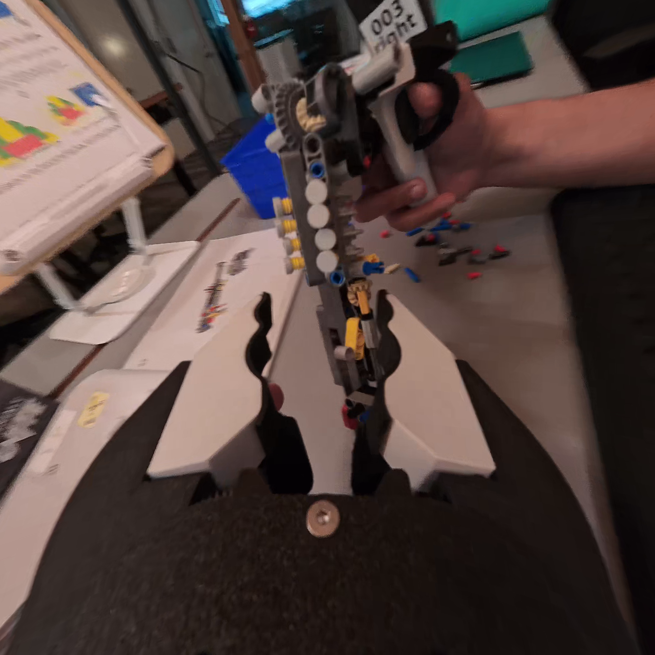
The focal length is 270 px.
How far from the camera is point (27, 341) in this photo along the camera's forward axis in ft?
5.478

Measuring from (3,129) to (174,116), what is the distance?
76.85 inches

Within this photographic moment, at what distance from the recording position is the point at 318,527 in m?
0.050

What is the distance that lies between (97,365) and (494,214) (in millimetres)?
508

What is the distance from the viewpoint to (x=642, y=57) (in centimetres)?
61.1

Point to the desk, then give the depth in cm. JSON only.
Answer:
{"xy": [496, 319], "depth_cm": 22.7}

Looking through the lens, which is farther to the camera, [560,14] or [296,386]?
[560,14]

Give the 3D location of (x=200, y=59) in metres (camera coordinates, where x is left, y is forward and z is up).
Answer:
(1.987, 4.285, 4.178)

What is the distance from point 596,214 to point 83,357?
1.934 ft

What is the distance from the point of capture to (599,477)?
0.491 ft

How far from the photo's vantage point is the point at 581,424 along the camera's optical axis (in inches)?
6.56

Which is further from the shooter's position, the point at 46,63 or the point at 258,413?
the point at 46,63

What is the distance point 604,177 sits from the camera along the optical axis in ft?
0.777

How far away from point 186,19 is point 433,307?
20.627 feet

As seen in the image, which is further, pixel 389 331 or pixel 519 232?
pixel 519 232

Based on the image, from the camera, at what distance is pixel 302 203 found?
11.0 centimetres

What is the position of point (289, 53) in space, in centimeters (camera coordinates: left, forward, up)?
(57.1, 416.1, 414.5)

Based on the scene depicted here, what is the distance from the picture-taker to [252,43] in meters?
3.388
